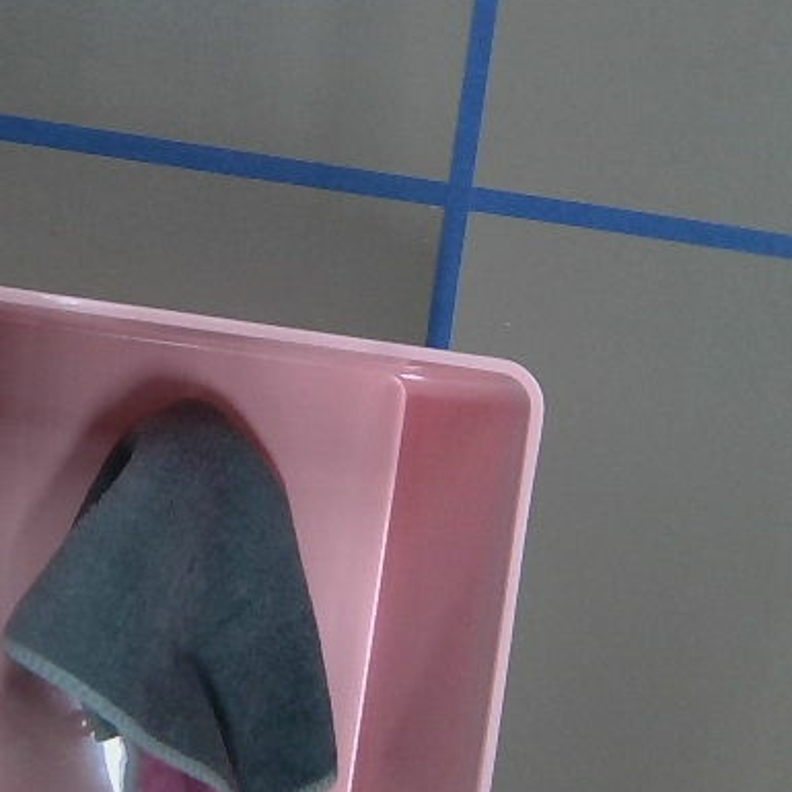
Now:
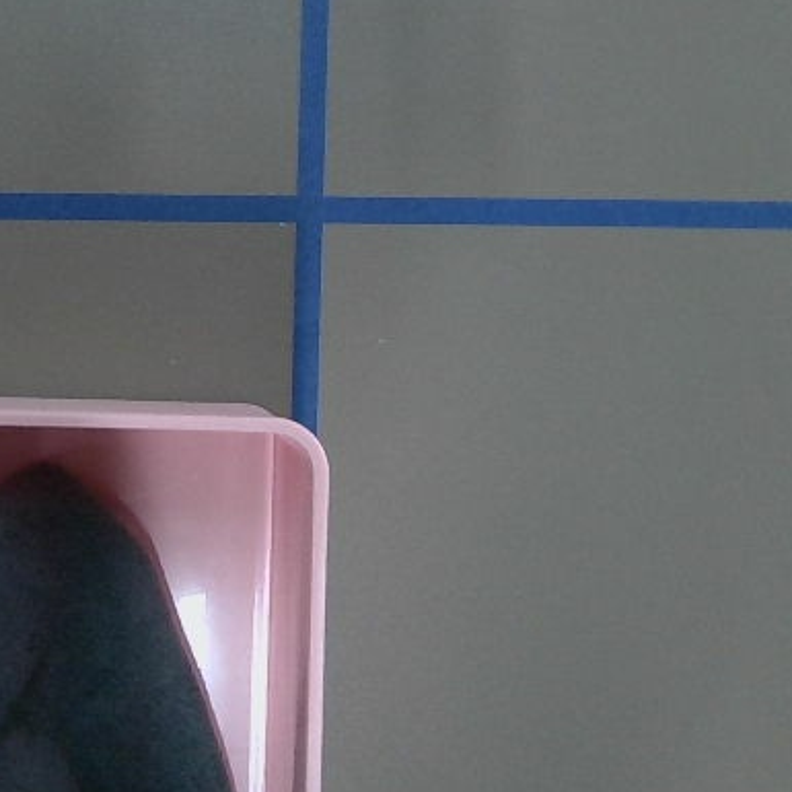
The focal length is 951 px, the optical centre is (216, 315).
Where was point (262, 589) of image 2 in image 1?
[378, 543]
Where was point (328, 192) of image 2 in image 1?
[477, 183]
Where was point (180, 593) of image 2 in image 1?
[303, 538]
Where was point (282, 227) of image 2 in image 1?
[430, 209]
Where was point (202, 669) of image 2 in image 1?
[316, 612]
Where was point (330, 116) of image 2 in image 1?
[485, 114]
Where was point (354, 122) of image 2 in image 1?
[505, 123]
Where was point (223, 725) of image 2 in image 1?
[328, 667]
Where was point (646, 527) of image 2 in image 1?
[710, 514]
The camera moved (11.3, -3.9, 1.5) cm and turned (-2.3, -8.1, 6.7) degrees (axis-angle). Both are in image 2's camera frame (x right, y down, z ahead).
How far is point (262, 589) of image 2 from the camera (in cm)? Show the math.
Match in image 1: (378, 543)
Lens distortion: small
Corrected for the turn = (378, 543) rotated by (2.3, 8.1, -6.7) degrees = (543, 482)
Disparity in x = 543 - 262 = 281 px
Pixels from centre = 543 - 216 = 327 px
Depth = (focal length * move right - pixels from centre * move ahead) / disparity = (951 * 11.3 - 327 * 1.5) / 281 = (10746.3 - 490.5) / 281 = 10255.8 / 281 = 36.5 cm
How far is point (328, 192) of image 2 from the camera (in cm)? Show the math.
Match in image 1: (477, 183)
Lens distortion: small
Corrected for the turn = (477, 183) rotated by (2.3, 8.1, -6.7) degrees = (610, 97)
Disparity in x = 610 - 328 = 282 px
Pixels from centre = 610 - 216 = 394 px
Depth = (focal length * move right - pixels from centre * move ahead) / disparity = (951 * 11.3 - 394 * 1.5) / 282 = (10746.3 - 591) / 282 = 10155.3 / 282 = 36.0 cm
